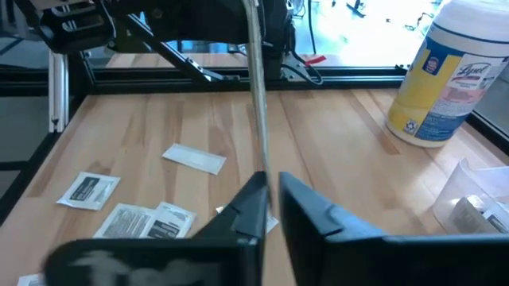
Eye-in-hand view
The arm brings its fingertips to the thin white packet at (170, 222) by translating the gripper 107 mm to the left, 139 mm down and 152 mm forward.
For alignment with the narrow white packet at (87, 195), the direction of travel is left.
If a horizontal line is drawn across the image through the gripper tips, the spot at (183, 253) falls below it.
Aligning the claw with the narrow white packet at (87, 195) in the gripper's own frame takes 218 mm to the left and 121 mm down.
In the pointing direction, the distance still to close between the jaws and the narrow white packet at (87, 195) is 181 mm.
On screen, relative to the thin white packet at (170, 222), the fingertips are higher.
